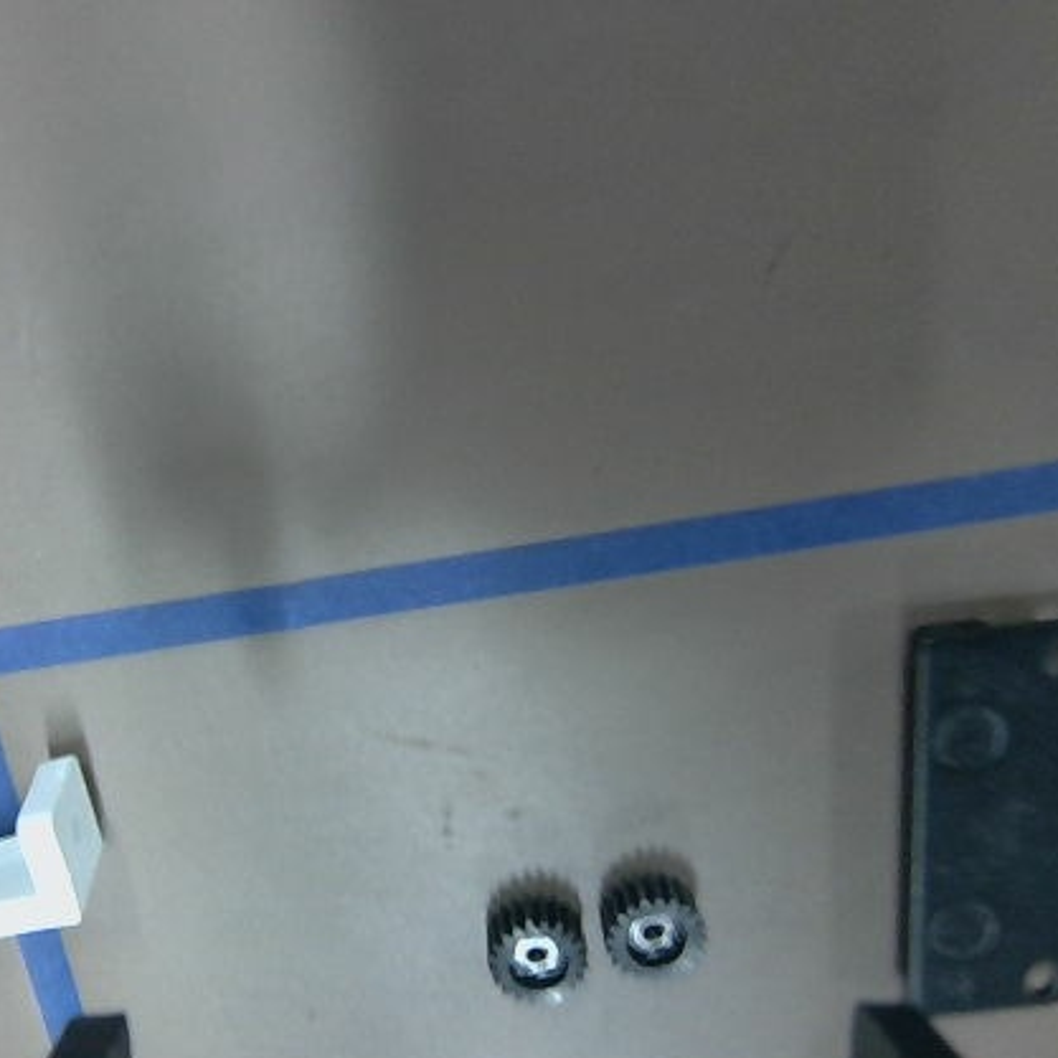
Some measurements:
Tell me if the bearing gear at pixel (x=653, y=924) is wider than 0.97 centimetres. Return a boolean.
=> true
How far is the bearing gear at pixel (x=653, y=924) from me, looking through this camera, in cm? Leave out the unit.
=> 26.4
